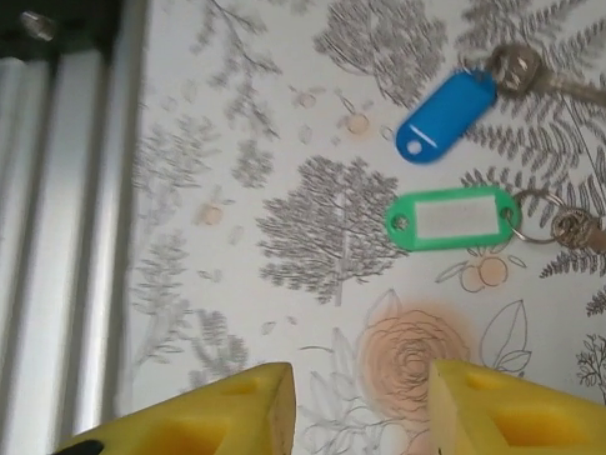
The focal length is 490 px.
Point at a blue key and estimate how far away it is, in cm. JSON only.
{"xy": [465, 96], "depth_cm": 19.5}
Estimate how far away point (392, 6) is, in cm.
22.5
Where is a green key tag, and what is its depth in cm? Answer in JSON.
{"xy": [465, 216], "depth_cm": 18.2}
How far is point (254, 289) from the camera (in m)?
0.19
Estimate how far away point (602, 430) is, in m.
0.06
